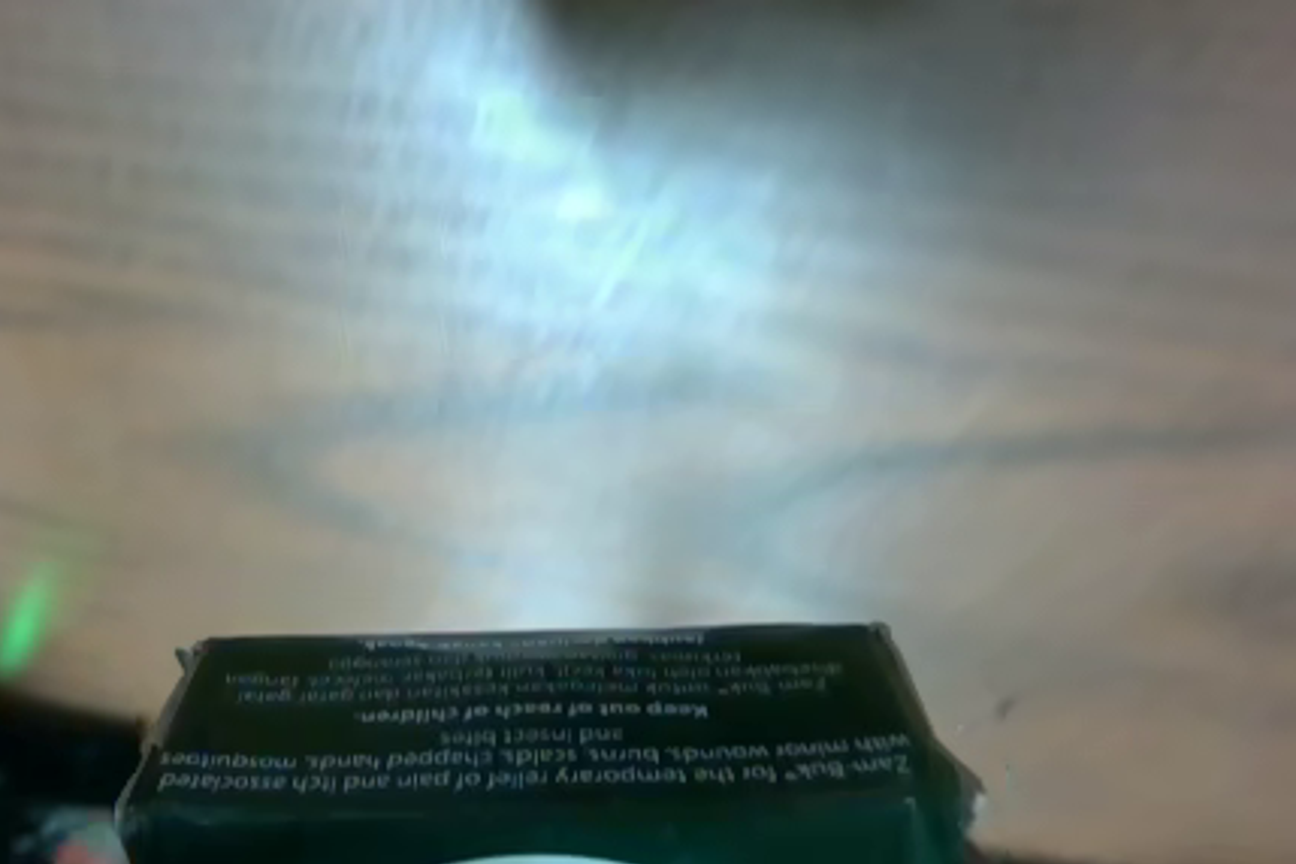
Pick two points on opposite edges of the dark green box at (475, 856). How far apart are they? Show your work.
Actual span ≈ 5.6 cm
Opposite edges: (128, 856), (959, 856)
Span in pixels = 959 - 128 = 831 px
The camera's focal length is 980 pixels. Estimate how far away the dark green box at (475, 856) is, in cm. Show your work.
Distance from the camera = focal length * actual span / span in pixels = 980 * 5.6 / 831 = 6.6 cm
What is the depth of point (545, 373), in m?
0.161
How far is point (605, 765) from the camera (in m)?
0.066
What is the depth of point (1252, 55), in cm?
10.3
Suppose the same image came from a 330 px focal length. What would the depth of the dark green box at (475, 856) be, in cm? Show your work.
Distance from the camera = focal length * actual span / span in pixels = 330 * 5.6 / 831 = 2.2 cm
